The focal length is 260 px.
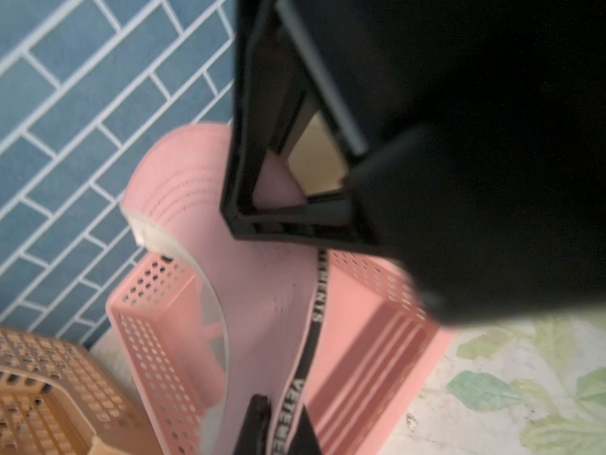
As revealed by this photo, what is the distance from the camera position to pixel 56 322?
0.363 metres

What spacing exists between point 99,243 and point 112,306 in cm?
10.1

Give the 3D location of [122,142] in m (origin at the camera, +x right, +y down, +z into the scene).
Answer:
(-0.244, -0.107, 0.333)

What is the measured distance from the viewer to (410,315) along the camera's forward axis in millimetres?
275

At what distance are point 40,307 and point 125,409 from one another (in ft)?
0.674

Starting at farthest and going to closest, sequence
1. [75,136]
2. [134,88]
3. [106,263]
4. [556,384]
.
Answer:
[106,263], [134,88], [75,136], [556,384]

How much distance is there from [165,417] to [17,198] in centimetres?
29.6

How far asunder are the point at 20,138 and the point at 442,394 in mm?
497

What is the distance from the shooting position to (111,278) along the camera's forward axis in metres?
0.399

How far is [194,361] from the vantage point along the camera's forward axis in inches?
12.83

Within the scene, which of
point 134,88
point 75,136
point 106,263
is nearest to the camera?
point 75,136

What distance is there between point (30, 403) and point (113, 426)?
8.19 inches

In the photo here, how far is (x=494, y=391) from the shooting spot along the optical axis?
9.36 inches

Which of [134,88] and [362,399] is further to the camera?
[134,88]

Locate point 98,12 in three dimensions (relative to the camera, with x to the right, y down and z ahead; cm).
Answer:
(-21.9, -21.5, 27.0)

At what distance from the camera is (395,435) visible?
0.236 metres

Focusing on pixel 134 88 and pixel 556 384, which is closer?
pixel 556 384

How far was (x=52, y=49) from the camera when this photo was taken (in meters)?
0.255

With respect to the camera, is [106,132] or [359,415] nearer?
[359,415]

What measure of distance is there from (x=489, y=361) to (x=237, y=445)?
0.267 metres

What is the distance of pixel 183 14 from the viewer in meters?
0.326

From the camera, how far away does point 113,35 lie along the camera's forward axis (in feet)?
0.936

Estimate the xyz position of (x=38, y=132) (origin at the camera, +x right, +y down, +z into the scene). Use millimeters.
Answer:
(-299, -101, 270)
